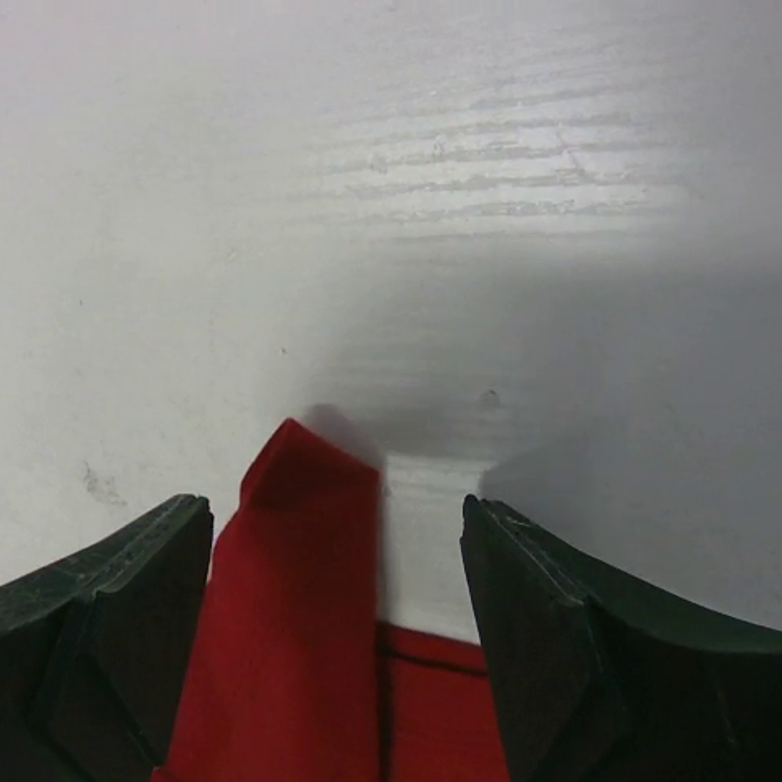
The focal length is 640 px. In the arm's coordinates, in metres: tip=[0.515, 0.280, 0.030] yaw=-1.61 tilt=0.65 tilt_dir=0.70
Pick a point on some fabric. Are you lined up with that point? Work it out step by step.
Fabric: at (305, 691)
Going straight down, the gripper lands at: (347, 447)
Gap right in the image ~ -0.002 m
Gap up in the image ~ -0.065 m
Image right, in the arm's axes = (cos(yaw), sin(yaw)) = (cos(-1.61), sin(-1.61)) = (-0.039, -0.999)
Image up, in the arm's axes = (-sin(yaw), cos(yaw)) = (0.999, -0.039)
Move = gap right * image right + gap up * image up = -0.002 * (-0.039, -0.999) + (-0.065) * (0.999, -0.039) = (-0.065, 0.005) m
New position = tip + move = (0.515, 0.280) + (-0.065, 0.005) = (0.450, 0.285) m
Distance to move = sqrt((-0.065)**2 + 0.005**2) = 0.065 m
Lined up (within 0.02 m)? 0.065 >= 0.02, so no
